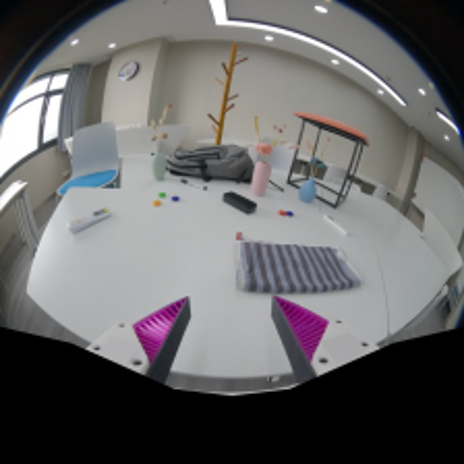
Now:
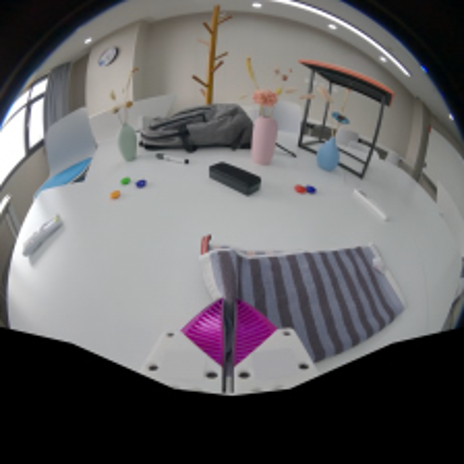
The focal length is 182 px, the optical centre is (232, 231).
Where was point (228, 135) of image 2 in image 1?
[235, 172]
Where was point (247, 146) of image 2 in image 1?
[248, 181]
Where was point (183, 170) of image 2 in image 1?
[203, 194]
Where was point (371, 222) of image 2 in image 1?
[333, 236]
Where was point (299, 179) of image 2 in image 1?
[283, 206]
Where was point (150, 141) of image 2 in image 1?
[175, 168]
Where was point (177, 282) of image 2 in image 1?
[209, 252]
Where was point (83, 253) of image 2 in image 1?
[140, 234]
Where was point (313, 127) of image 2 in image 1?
[306, 163]
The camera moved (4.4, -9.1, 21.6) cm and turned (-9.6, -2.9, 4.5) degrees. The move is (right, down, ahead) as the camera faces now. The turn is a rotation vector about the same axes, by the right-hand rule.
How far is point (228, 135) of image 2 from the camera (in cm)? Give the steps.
Match in image 1: (235, 172)
Lens distortion: too large to triangulate
Depth by eye: about 59.2 cm
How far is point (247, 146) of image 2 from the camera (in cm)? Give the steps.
Match in image 1: (248, 181)
Lens distortion: too large to triangulate
Depth by eye: about 65.6 cm
